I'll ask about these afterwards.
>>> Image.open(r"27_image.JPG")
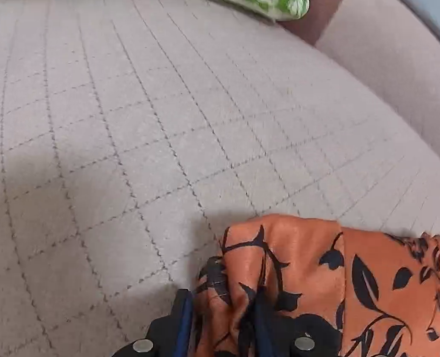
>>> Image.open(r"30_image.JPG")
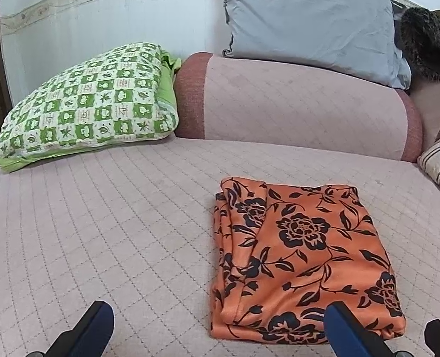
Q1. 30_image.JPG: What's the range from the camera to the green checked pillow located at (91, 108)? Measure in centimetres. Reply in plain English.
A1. It's 56.8cm away.

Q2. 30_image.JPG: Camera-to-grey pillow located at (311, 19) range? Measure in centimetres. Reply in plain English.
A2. About 70.4cm from the camera.

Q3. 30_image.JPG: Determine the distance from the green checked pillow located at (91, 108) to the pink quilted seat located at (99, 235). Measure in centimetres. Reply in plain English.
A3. My estimate is 38.0cm.

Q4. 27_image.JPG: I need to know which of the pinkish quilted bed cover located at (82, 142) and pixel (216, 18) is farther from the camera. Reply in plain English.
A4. Pixel (216, 18) sits farther back.

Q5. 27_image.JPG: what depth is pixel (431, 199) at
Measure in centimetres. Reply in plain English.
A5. 25.3cm from the camera.

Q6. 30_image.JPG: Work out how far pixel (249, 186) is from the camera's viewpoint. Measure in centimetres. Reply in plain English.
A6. Approximately 38.8cm.

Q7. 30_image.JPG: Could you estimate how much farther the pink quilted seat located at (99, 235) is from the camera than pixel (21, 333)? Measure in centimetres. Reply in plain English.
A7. Roughly 14.6cm.

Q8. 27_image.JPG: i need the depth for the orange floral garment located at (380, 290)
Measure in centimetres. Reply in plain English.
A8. It's roughly 10.5cm from the lens.

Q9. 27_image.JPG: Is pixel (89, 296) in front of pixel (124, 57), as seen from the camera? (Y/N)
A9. Y

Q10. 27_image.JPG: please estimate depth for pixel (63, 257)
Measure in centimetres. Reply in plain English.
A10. 8.5cm from the camera.

